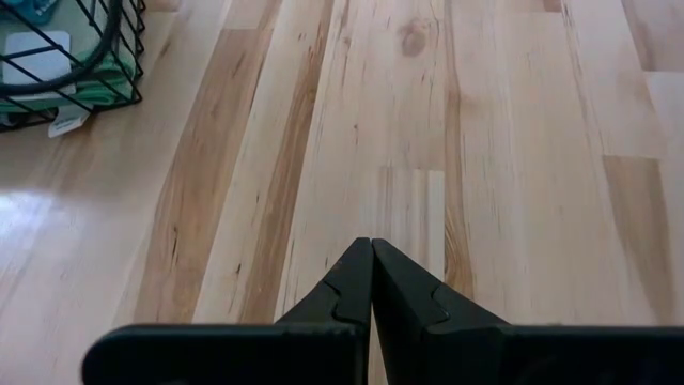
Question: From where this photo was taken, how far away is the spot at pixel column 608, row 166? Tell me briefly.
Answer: Approximately 21.0 cm.

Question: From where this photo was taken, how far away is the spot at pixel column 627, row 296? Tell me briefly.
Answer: Approximately 17.9 cm.

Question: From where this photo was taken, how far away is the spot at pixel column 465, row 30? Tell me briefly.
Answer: Approximately 26.6 cm.

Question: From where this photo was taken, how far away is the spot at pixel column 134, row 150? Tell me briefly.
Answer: Approximately 23.8 cm.

